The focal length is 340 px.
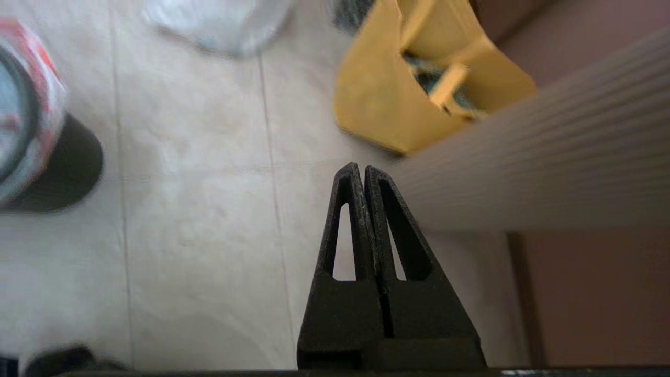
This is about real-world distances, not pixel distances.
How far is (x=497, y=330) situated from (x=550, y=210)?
1.863 feet

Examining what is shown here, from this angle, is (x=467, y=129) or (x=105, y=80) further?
(x=105, y=80)

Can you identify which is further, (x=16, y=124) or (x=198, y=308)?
(x=198, y=308)

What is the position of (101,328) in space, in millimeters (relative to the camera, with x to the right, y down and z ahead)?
(-444, 266, 633)

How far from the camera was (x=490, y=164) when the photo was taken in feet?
1.301

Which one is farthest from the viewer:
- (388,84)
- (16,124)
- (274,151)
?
(274,151)

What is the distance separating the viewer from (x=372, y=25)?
58.5cm

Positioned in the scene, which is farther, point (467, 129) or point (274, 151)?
point (274, 151)

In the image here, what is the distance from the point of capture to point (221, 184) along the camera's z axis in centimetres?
71.8

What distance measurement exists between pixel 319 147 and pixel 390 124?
0.614ft

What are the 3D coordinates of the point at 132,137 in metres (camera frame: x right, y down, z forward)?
(-0.419, -0.105, 0.691)

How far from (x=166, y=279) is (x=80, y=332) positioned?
0.171 meters

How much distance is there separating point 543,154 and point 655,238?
1.369 feet

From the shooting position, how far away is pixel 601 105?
26.4cm

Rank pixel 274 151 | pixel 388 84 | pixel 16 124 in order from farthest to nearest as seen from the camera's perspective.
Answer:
1. pixel 274 151
2. pixel 388 84
3. pixel 16 124

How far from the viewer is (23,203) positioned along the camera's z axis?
510mm

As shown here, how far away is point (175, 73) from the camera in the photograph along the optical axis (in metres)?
0.725

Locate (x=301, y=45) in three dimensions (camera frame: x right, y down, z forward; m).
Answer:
(-0.080, -0.339, 0.795)

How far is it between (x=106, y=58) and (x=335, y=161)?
528 mm

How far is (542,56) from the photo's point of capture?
691mm

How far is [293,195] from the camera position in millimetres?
748

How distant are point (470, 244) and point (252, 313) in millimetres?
536

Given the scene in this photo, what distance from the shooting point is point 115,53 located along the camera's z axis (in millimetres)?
701
